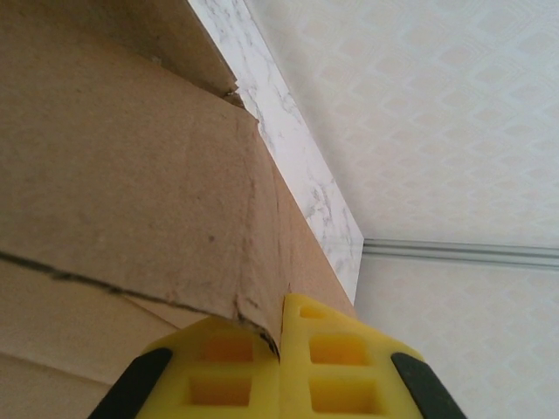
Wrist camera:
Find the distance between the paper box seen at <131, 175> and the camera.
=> Depth: 2.5 inches.
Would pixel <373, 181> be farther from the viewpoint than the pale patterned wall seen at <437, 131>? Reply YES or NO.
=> YES
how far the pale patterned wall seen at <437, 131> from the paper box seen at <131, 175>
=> 19.1 inches or so.
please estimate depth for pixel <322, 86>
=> It's about 18.0 inches away.
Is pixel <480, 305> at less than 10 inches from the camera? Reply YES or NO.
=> NO
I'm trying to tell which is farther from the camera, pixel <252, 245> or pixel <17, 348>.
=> My answer is pixel <17, 348>.
